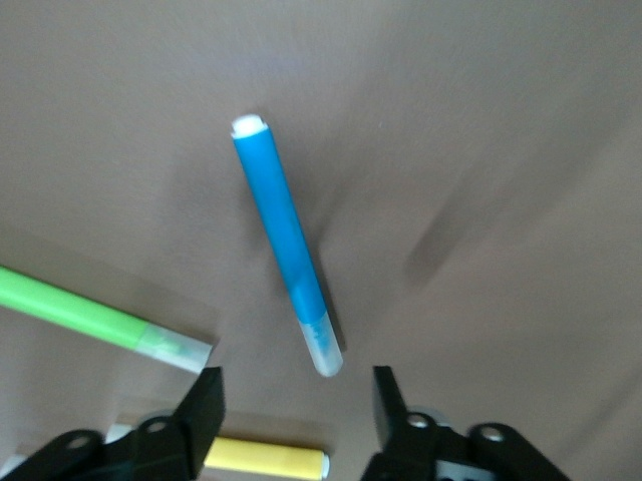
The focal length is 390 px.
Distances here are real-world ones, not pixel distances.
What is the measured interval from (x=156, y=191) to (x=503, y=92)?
153 millimetres

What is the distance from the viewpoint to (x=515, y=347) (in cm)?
21.2

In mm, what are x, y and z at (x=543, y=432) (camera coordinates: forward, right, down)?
(240, 137, 119)

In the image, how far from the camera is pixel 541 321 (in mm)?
205

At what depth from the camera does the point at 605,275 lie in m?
0.20

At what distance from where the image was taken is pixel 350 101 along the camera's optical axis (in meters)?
0.16

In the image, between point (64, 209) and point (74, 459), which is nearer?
point (74, 459)

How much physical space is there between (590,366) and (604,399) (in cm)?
3.0

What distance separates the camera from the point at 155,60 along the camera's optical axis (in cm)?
14.9

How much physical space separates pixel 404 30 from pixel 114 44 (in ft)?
0.36

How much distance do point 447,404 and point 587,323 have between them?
8.9 cm

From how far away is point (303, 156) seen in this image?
0.17m

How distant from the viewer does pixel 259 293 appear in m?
0.19

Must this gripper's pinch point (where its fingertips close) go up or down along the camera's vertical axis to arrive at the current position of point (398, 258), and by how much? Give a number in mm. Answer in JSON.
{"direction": "up", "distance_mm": 52}

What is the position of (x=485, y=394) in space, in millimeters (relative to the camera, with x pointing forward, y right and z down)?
(225, 94, 89)

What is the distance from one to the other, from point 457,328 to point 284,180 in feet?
0.40

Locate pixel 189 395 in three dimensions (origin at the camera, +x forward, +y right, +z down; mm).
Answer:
(132, -46, 53)

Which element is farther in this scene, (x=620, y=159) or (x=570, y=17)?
(x=620, y=159)

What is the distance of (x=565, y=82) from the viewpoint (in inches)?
6.21

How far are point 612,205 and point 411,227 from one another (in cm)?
9.5

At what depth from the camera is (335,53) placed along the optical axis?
15.1 cm

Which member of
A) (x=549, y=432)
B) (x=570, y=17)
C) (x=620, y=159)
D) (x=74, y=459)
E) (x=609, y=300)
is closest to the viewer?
(x=74, y=459)

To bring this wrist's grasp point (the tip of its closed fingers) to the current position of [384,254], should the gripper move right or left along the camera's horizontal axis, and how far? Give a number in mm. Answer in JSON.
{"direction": "right", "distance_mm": 40}

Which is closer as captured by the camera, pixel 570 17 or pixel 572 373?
pixel 570 17

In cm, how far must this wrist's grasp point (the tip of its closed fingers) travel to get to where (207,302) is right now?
6.3

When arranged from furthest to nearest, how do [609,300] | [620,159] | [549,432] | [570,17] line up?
1. [549,432]
2. [609,300]
3. [620,159]
4. [570,17]

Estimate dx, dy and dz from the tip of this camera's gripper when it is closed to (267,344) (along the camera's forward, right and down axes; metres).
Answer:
(0.041, -0.019, -0.006)
